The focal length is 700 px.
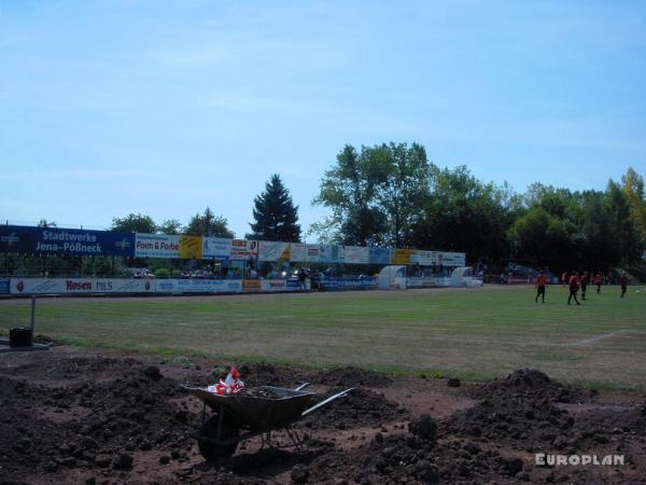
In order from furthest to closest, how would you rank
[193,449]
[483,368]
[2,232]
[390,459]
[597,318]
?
[2,232], [597,318], [483,368], [193,449], [390,459]

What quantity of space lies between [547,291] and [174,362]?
55.4 metres

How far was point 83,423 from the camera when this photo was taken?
30.1ft

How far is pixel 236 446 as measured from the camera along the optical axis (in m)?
8.31

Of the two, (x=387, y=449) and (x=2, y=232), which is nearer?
(x=387, y=449)

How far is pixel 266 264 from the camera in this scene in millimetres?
67438

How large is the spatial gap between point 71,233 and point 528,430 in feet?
137

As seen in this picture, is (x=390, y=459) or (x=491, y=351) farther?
(x=491, y=351)

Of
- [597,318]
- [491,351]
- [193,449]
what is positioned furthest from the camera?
[597,318]

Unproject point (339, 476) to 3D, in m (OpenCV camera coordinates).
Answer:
(0.17, 2.43, 7.23)

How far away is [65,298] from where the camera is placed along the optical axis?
42.6 meters

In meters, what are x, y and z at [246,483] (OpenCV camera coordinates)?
(-0.75, 2.36, 6.83)

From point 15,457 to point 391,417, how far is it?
16.3 ft

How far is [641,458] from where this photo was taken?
7570 mm

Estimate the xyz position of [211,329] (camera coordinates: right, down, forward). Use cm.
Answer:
(-375, 292, 2348)

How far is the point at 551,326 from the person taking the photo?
2520 cm

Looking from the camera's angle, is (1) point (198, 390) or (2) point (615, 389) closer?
(1) point (198, 390)

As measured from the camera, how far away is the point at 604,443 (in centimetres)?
808

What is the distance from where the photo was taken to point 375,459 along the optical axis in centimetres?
733

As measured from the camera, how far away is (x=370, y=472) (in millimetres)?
7109

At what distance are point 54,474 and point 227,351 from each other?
9.52 meters

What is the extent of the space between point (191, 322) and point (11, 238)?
71.2 feet

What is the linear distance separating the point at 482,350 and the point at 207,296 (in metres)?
33.2
